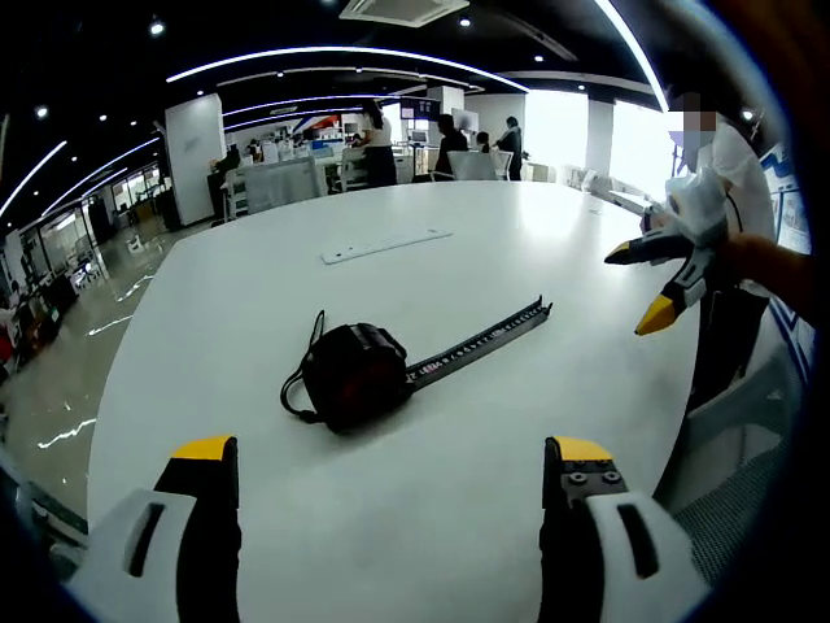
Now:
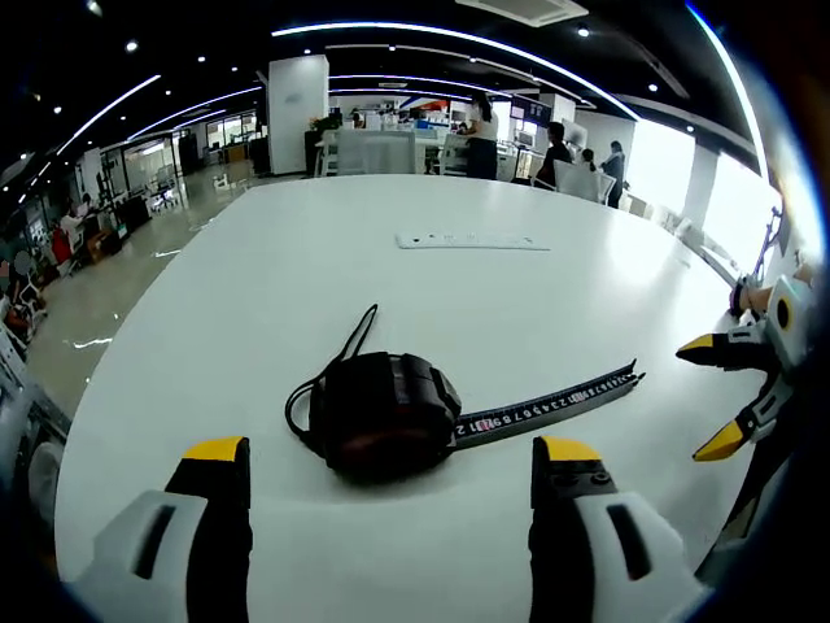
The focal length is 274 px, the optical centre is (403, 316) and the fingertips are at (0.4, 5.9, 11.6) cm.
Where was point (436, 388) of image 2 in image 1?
[385, 338]
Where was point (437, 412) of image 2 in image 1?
[390, 351]
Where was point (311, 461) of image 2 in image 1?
[310, 432]
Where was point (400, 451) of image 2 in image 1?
[373, 390]
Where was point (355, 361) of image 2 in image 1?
[329, 336]
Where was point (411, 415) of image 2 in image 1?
[374, 357]
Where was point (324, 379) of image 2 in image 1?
[311, 355]
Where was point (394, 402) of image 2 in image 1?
[362, 349]
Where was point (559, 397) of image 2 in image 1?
[482, 336]
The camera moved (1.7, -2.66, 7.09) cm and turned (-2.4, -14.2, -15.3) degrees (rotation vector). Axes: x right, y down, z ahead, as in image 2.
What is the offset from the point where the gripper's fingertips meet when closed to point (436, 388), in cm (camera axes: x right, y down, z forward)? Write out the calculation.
Same point in image 1: (385, 338)
Lens distortion: small
Without the rotation = (385, 338) rotated by (2.4, 14.2, 15.3) degrees = (449, 330)
Disparity in y = 330 - 388 = -58 px
Pixels from centre = 330 - 316 = 14 px
Depth = (focal length * move down - pixels from centre * move ahead) / disparity = (274 * (-2.66) - 14 * 7.09) / (-58) = (-728.84 - 99.26) / (-58) = -828.1 / (-58) = 14.3 cm
Right of the camera ≈ 1.8 cm
Down from the camera ≈ 3.9 cm
Offset = (right, down, depth) - fingertips = (1.8, 3.9, 14.3) - (0.4, 5.9, 11.6) = (1.4, -2.0, 2.7) cm
If I closed now, would that point be between the fingertips? no
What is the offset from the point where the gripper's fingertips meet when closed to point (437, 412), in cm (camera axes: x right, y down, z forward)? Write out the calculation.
Same point in image 1: (390, 351)
Lens distortion: small
Without the rotation = (390, 351) rotated by (2.4, 14.2, 15.3) degrees = (450, 344)
Disparity in y = 344 - 412 = -68 px
Pixels from centre = 344 - 316 = 28 px
Depth = (focal length * move down - pixels from centre * move ahead) / disparity = (274 * (-2.66) - 28 * 7.09) / (-68) = (-728.84 - 198.52) / (-68) = -927.36 / (-68) = 13.6 cm
Right of the camera ≈ 1.8 cm
Down from the camera ≈ 5.0 cm
Offset = (right, down, depth) - fingertips = (1.8, 5.0, 13.6) - (0.4, 5.9, 11.6) = (1.4, -0.9, 2.0) cm
If I closed now, would that point be between the fingertips? no
